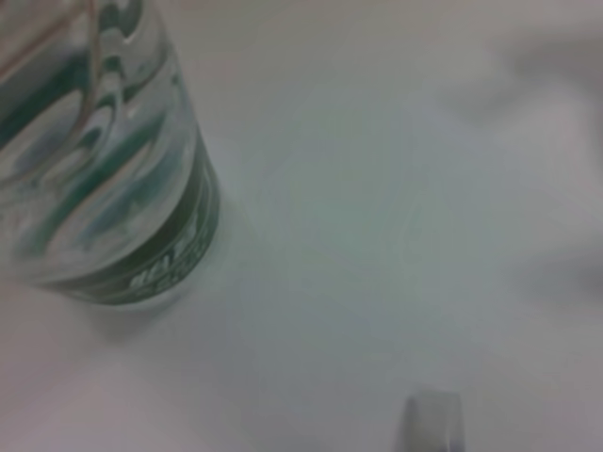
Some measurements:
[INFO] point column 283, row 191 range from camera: 8 inches
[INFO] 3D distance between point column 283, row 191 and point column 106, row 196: 4 inches
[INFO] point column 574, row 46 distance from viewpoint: 9 inches
